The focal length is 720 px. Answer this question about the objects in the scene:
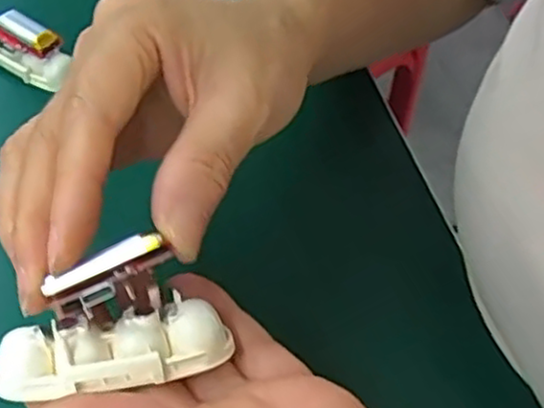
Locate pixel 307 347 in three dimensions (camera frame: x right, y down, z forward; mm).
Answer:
(12, 61, 318)

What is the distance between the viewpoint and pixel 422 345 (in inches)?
12.54

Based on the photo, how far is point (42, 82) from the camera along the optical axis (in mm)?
348

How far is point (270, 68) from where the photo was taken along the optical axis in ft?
0.753

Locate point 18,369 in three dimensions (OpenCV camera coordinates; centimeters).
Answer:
(-6.7, 4.4, 18.2)

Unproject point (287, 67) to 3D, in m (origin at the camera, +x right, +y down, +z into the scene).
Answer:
(0.003, -0.044, 0.236)

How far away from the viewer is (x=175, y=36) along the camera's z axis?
21.3cm

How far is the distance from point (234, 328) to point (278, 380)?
20 mm

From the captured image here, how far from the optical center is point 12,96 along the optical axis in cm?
34.9

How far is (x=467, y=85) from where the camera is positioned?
21.61 inches

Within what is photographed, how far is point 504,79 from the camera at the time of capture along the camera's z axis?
26.9 cm

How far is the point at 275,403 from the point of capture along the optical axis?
0.628 feet

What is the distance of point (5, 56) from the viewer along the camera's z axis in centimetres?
34.8
